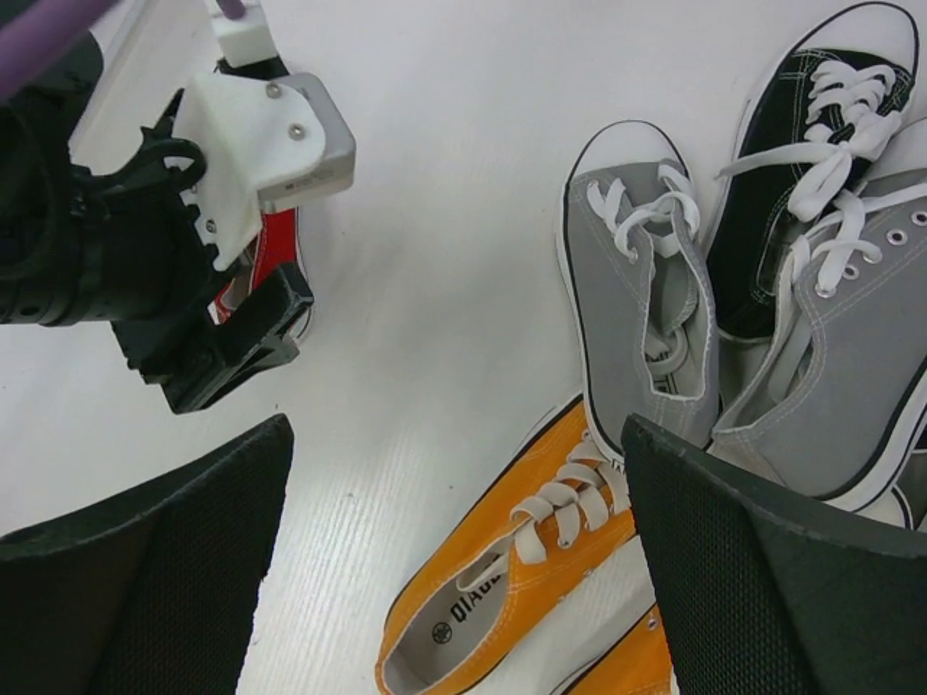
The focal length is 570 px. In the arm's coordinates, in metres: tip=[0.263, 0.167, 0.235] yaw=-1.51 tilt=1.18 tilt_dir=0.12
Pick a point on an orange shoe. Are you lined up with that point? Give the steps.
Orange shoe: at (552, 517)
Spot straight below the gripper: (506, 482)
Offset right in the picture ≈ 0.026 m
Offset up in the picture ≈ -0.021 m
Picture right, in the arm's axes = (cos(yaw), sin(yaw)) = (cos(-1.51), sin(-1.51)) = (0.061, -0.998)
Picture up, in the arm's axes = (-sin(yaw), cos(yaw)) = (0.998, 0.061)
Move = offset right × picture right + offset up × picture up = 0.026 × (0.061, -0.998) + (-0.021) × (0.998, 0.061) = (-0.019, -0.027) m
Goal = tip + move = (0.263, 0.167) + (-0.019, -0.027) = (0.244, 0.140) m
Distance to move = √((-0.019)² + (-0.027)²) = 0.033 m
Lined up (within 0.02 m)? 0.033 ≥ 0.02, so no
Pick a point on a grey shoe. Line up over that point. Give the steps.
Grey shoe: at (632, 264)
Spot straight below the gripper: (506, 482)
Offset right in the picture ≈ 0.075 m
Offset up in the picture ≈ 0.109 m
Picture right, in the arm's axes = (cos(yaw), sin(yaw)) = (cos(-1.51), sin(-1.51)) = (0.061, -0.998)
Picture up, in the arm's axes = (-sin(yaw), cos(yaw)) = (0.998, 0.061)
Move = offset right × picture right + offset up × picture up = 0.075 × (0.061, -0.998) + 0.109 × (0.998, 0.061) = (0.113, -0.068) m
Goal = tip + move = (0.263, 0.167) + (0.113, -0.068) = (0.376, 0.099) m
Distance to move = √(0.113² + (-0.068)²) = 0.132 m
Lined up to begin with (within 0.02 m)? 0.132 ≥ 0.02, so no
